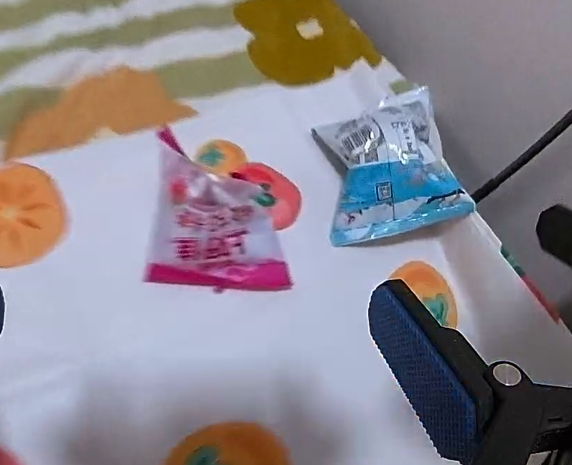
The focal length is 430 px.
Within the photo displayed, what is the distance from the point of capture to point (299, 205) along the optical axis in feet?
1.129

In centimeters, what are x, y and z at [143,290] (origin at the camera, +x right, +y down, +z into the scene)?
(-9.1, 3.9, 27.3)

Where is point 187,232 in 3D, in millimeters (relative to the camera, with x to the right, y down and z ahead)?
(-68, 0, 298)

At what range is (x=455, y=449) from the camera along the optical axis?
0.079 metres

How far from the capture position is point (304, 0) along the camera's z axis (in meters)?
0.770

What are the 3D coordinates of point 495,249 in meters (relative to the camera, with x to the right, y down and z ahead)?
(0.171, 0.019, 0.324)

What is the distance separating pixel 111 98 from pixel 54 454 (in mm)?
484

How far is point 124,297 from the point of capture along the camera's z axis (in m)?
0.266

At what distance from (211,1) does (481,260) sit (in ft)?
2.127

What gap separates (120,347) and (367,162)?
219 mm

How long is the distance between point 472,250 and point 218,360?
21.8 cm

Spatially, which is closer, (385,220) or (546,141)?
(385,220)

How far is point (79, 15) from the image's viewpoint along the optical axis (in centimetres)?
60.0

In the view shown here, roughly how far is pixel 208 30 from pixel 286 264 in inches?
20.30

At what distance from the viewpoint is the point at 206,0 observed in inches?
27.64

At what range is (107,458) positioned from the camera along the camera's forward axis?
0.218 metres

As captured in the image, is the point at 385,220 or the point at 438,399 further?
the point at 385,220

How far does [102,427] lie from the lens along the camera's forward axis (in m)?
0.225

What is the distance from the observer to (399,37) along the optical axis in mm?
857

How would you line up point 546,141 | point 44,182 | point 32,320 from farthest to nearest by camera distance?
1. point 546,141
2. point 44,182
3. point 32,320

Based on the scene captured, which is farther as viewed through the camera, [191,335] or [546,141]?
[546,141]

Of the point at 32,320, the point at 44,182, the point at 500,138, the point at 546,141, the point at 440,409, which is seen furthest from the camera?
the point at 500,138

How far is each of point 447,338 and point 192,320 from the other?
20.7 centimetres
